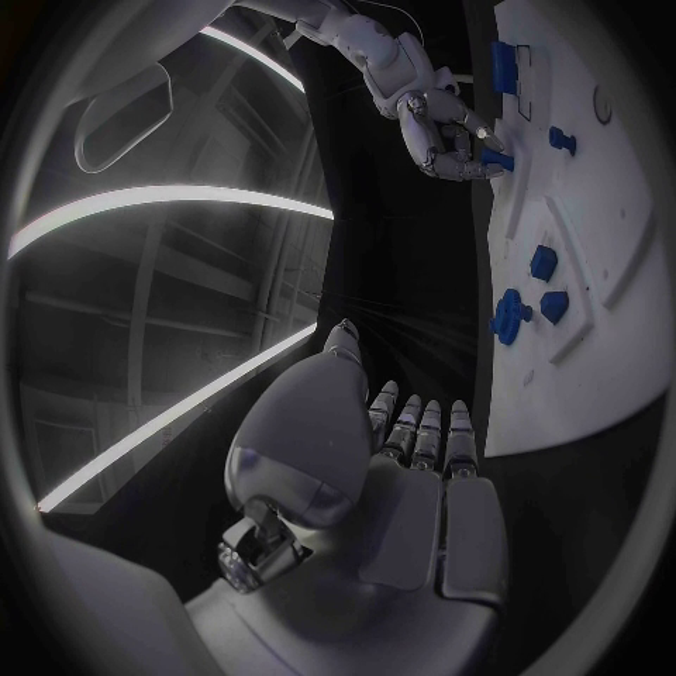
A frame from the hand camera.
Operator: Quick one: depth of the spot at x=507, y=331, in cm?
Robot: 15.7 cm
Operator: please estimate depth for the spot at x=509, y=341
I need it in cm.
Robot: 15.8 cm
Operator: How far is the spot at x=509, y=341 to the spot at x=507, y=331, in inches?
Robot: 0.4 in
